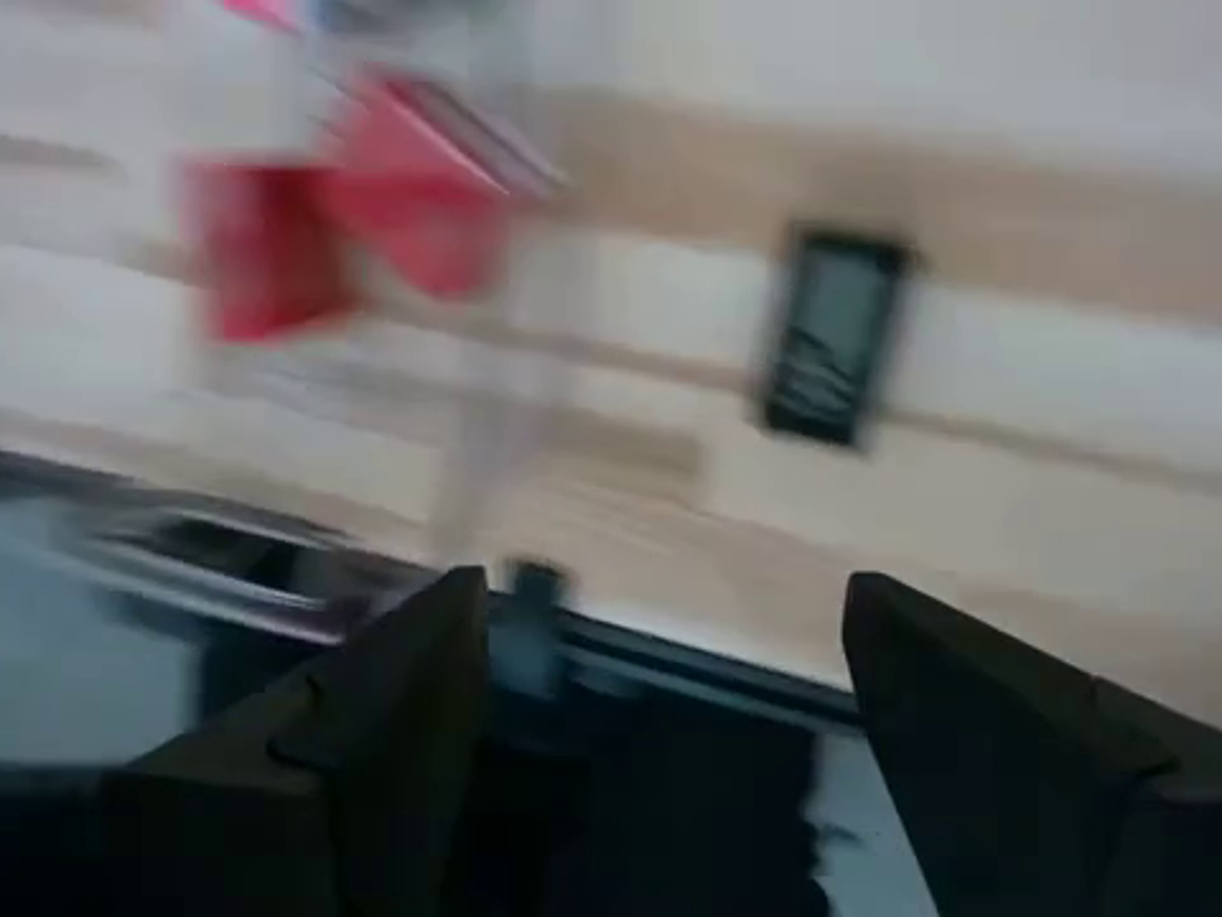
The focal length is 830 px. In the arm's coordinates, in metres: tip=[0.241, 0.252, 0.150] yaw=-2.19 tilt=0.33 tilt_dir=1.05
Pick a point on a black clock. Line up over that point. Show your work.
Black clock: at (849, 268)
Spot straight below the gripper: (794, 335)
Offset right in the image ≈ 0.014 m
Offset up in the image ≈ 0.021 m
Image right, in the arm's axes = (cos(yaw), sin(yaw)) = (cos(-2.19), sin(-2.19)) = (-0.580, -0.814)
Image up, in the arm's axes = (-sin(yaw), cos(yaw)) = (0.814, -0.580)
Move = offset right × image right + offset up × image up = 0.014 × (-0.580, -0.814) + 0.021 × (0.814, -0.580) = (0.009, -0.024) m
New position = tip + move = (0.241, 0.252) + (0.009, -0.024) = (0.250, 0.228) m
Length of the move = √(0.009² + (-0.024)²) = 0.026 m
Lined up before the move (within 0.02 m)? 0.026 ≥ 0.02, so no
